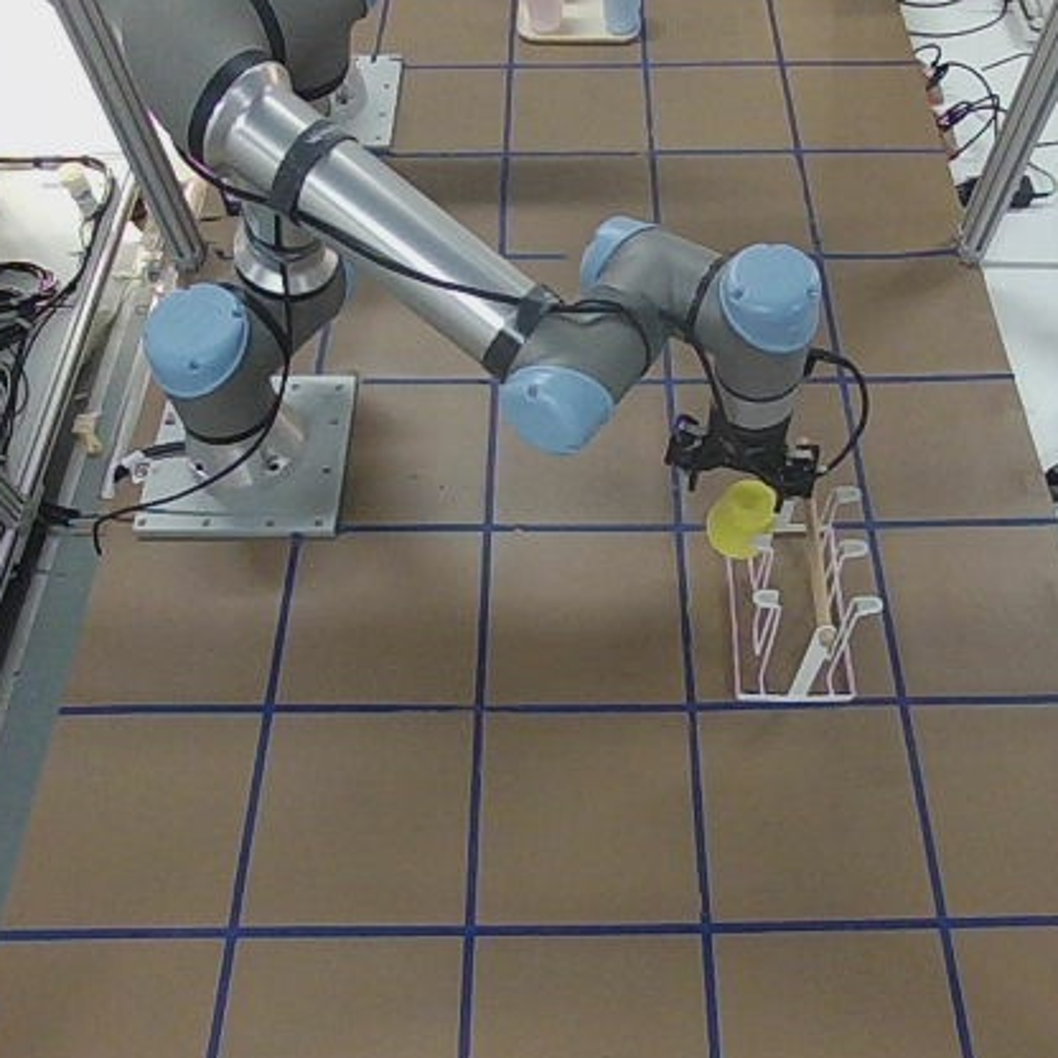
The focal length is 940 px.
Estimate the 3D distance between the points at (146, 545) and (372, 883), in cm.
52.1
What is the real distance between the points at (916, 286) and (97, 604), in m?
1.202
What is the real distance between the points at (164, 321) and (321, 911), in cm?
65.6
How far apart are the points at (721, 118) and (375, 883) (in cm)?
132.8
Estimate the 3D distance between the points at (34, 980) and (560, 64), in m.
1.581
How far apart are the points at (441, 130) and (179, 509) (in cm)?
81.3
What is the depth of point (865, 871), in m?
0.972
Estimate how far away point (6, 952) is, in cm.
93.5
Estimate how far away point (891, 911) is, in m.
0.951
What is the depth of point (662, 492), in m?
1.209
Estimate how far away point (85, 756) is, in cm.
103.6
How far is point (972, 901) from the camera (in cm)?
95.4
